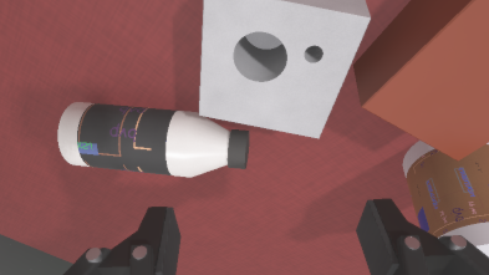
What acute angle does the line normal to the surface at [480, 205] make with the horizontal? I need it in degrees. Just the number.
0
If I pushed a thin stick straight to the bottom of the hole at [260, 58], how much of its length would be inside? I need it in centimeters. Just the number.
3.9
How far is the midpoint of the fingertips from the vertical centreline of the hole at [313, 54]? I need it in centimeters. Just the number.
2.9
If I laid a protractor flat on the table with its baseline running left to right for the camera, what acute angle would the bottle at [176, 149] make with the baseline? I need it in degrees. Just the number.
0
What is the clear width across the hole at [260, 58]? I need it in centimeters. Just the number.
2.9
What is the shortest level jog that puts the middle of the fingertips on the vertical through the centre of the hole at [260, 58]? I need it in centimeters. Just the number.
2.5
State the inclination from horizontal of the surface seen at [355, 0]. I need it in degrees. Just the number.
90
